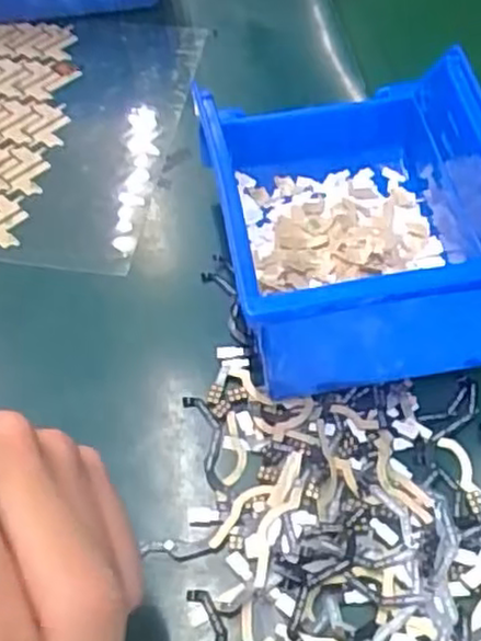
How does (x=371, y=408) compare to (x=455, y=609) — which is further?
(x=371, y=408)

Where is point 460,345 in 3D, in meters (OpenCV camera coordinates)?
(0.084, 0.010, 0.294)

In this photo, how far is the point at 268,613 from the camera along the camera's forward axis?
256 millimetres

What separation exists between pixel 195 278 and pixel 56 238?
7.0 centimetres

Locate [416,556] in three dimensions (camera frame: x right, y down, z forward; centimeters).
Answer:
(6.0, 8.1, 26.2)

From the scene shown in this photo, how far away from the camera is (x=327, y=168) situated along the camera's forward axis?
0.364 meters

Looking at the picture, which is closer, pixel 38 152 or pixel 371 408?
pixel 371 408

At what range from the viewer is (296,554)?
26.3 centimetres

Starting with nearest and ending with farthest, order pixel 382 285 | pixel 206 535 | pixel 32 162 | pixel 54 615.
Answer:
pixel 54 615
pixel 382 285
pixel 206 535
pixel 32 162

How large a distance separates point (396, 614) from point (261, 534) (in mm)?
52

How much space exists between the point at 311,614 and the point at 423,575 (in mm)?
40

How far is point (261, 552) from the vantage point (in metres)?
0.267

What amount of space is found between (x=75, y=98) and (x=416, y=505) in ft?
0.911

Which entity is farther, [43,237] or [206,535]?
[43,237]

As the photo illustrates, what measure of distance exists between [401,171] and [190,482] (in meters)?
0.180

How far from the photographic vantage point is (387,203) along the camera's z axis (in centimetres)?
35.8

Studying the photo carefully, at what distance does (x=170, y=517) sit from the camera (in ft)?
0.910

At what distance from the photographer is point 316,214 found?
1.158ft

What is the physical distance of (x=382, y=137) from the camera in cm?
35.8

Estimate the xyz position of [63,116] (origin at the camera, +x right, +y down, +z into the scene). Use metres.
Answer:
(-0.092, -0.106, 0.408)

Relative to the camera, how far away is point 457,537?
0.868ft

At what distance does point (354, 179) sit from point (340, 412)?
12.4 cm

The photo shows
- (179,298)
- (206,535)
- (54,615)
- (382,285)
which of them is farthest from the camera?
(179,298)
